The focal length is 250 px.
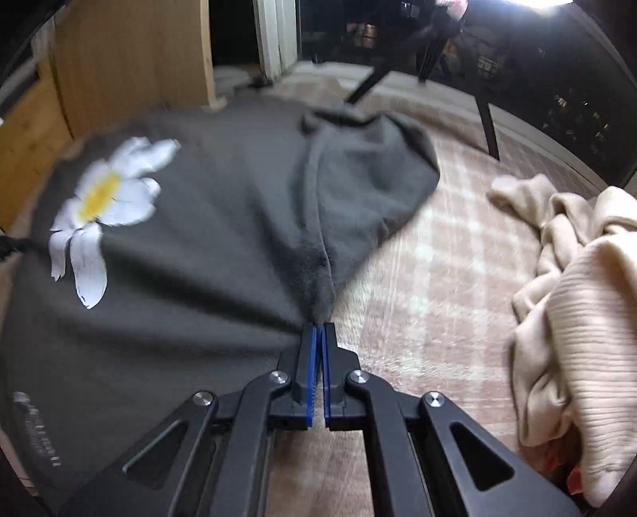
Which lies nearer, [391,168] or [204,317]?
[204,317]

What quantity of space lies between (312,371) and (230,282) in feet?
0.22

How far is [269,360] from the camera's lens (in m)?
0.12

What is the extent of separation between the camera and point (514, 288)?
6.23 inches

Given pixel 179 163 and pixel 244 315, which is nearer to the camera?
pixel 244 315

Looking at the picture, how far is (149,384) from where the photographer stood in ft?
0.33

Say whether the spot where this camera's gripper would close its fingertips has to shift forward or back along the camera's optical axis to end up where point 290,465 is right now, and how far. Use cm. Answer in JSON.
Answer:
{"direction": "back", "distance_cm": 2.5}

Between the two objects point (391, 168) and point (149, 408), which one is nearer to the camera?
point (149, 408)

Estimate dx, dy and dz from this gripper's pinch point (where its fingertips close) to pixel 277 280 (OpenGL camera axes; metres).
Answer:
(-0.023, 0.028, -0.003)

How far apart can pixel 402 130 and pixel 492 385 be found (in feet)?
0.72

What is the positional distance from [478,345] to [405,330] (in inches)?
2.32

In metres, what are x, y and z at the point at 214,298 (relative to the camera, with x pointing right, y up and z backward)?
(-0.056, -0.018, -0.123)

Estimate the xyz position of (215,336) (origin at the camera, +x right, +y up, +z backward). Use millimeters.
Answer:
(-54, -37, -117)

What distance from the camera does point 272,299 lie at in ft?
0.42

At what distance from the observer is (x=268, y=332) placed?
12.2 cm

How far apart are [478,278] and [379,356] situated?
104mm

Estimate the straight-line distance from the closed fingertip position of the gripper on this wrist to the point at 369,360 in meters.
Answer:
0.04

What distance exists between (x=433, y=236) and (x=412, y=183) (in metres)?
0.05

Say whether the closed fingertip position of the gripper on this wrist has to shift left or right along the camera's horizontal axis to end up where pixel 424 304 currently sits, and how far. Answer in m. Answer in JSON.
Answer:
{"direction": "right", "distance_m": 0.072}

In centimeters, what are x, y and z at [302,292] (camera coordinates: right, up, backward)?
(-0.8, -1.4, -12.9)

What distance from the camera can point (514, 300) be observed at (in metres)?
0.15

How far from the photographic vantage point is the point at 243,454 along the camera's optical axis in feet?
0.15

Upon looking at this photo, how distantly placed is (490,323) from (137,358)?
236 millimetres

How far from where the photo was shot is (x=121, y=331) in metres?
0.10

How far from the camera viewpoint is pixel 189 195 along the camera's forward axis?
0.504ft
